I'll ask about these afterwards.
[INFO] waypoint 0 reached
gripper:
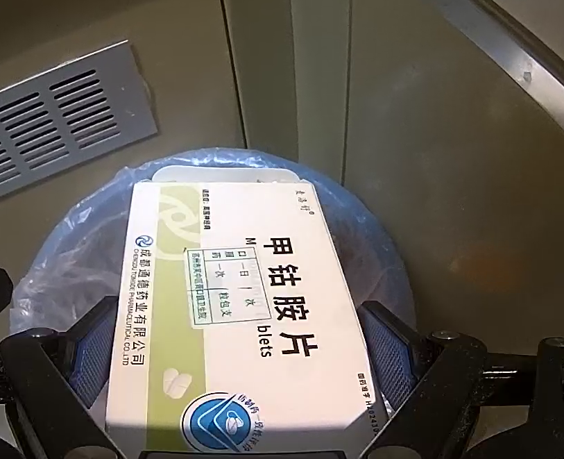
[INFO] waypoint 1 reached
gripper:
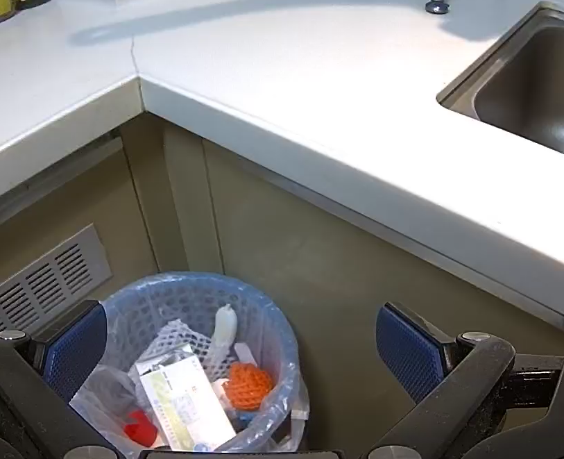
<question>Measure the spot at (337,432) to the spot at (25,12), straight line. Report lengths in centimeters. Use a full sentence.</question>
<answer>As the crow flies, the spot at (337,432) to the spot at (25,12) is 73.1 cm.</answer>
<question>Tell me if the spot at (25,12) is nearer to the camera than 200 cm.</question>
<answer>yes</answer>
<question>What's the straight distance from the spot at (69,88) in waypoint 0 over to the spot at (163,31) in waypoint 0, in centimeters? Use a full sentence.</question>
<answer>distance from the spot at (69,88) in waypoint 0 to the spot at (163,31) in waypoint 0 is roughly 6.6 cm</answer>
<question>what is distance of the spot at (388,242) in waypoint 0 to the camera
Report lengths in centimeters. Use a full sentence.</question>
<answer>The camera sees the spot at (388,242) in waypoint 0 at a depth of 30.9 cm.</answer>
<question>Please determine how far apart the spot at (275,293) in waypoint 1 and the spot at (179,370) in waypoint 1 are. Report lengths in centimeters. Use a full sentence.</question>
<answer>The estimated distance from the spot at (179,370) in waypoint 1 to the spot at (275,293) in waypoint 1 is 14.7 cm.</answer>
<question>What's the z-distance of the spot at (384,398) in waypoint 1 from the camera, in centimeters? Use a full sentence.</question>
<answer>The camera sees the spot at (384,398) in waypoint 1 at a depth of 49.9 cm.</answer>
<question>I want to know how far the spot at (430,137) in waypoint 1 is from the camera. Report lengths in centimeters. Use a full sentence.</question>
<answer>The estimated depth of the spot at (430,137) in waypoint 1 from the camera is 35.8 cm.</answer>
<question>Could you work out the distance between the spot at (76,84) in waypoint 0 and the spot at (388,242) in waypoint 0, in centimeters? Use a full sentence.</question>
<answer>Taking depth into account, the spot at (76,84) in waypoint 0 and the spot at (388,242) in waypoint 0 are 20.8 cm apart.</answer>
